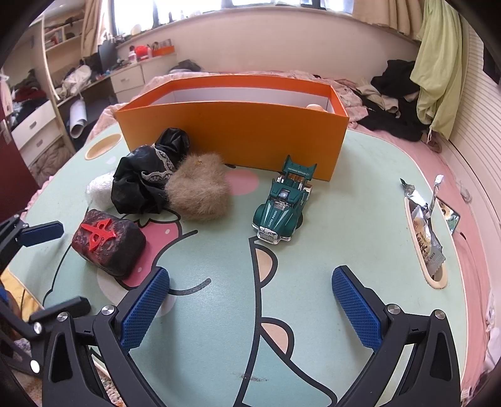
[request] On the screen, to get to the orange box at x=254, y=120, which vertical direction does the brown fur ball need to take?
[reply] Up
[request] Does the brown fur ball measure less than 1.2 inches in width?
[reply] No
